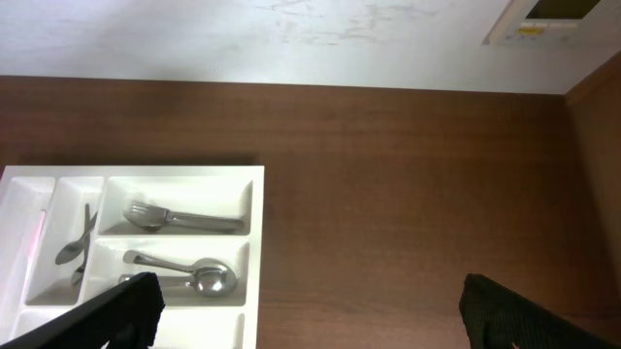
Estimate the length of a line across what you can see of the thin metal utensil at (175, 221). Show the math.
Real size ≈ 19.1 cm
Endpoints: (123, 212), (233, 232)
Apparent size = √((233 − 123)² + (232 − 212)²) = 112 px
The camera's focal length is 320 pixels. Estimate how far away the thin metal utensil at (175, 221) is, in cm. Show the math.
Depth = focal length × real size / apparent size = 320 × 19.1 / 112 = 54.6 cm
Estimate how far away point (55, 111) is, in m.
0.619
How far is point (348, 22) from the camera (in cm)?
49.7
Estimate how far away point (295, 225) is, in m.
0.541
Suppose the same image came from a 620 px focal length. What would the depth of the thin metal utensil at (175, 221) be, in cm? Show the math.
Depth = focal length × real size / apparent size = 620 × 19.1 / 112 = 105.7 cm
